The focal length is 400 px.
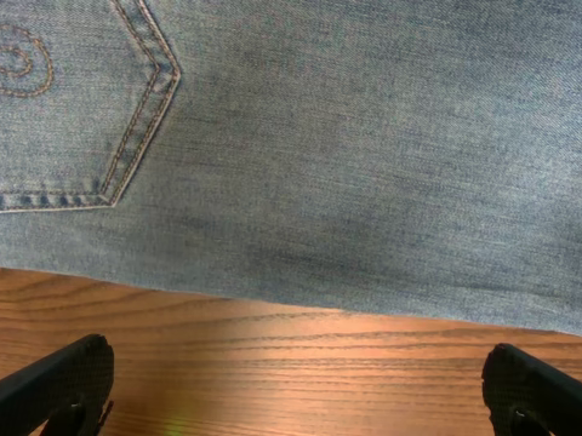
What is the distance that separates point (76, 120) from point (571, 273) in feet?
0.755

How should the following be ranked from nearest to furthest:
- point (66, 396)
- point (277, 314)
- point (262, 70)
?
point (66, 396) < point (262, 70) < point (277, 314)

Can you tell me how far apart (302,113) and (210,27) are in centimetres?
4.6

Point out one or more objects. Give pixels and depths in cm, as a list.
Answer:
- back pocket [22,110]: 16.1 cm

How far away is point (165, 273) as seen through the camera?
0.195 metres

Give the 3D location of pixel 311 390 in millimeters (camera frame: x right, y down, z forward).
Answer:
(12, 103, 233)

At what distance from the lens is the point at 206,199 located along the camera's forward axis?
17.9 centimetres

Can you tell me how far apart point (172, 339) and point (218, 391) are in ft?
0.155

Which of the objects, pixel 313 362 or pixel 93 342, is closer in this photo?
pixel 93 342

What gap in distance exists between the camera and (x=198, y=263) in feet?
0.629

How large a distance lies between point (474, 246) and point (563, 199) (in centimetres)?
4.1

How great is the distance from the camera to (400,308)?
19.2cm

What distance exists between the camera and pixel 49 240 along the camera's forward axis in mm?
189

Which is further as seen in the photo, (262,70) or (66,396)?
(262,70)

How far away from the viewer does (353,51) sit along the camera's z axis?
14.6 centimetres

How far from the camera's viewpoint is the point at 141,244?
0.621 ft

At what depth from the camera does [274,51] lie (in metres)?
0.148

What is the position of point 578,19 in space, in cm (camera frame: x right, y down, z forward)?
(10.1, -7.0, 13.5)
